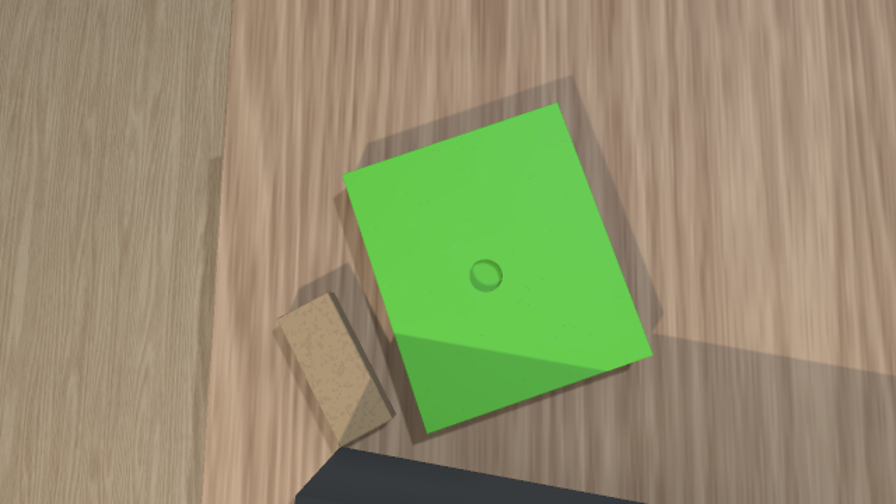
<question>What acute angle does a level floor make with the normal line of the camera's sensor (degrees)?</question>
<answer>Approximately 83°</answer>
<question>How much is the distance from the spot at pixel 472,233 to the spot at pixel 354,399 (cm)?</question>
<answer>Approximately 13 centimetres</answer>
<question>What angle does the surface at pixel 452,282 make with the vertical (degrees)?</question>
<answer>Approximately 90°</answer>
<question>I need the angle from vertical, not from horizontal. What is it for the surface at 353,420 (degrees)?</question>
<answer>Approximately 90°</answer>
